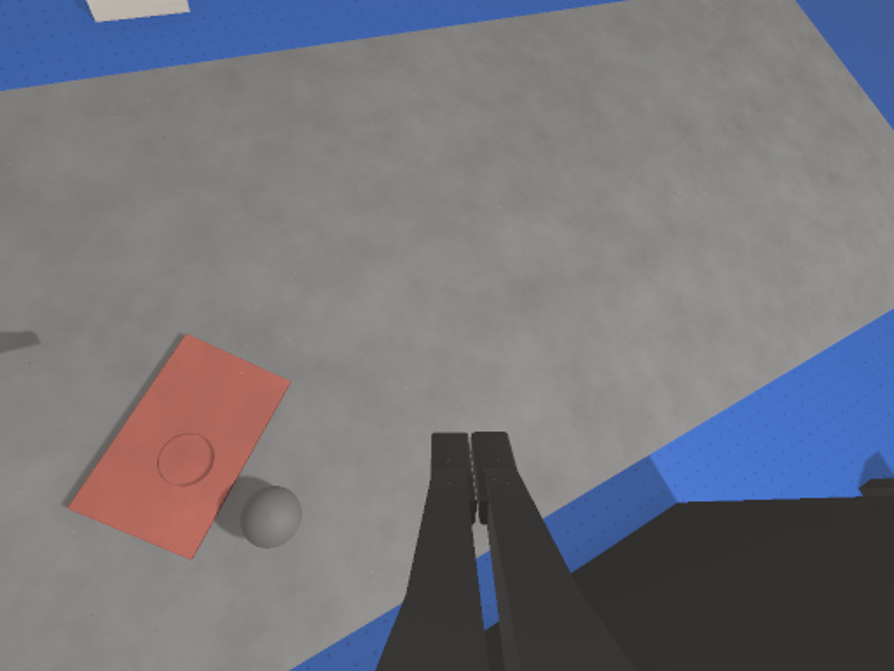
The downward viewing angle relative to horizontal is 66 degrees.
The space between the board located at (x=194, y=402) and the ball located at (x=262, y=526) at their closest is 1.7 centimetres.
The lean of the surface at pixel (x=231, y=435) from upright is 90 degrees.
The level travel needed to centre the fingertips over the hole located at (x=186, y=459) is 13.1 centimetres.
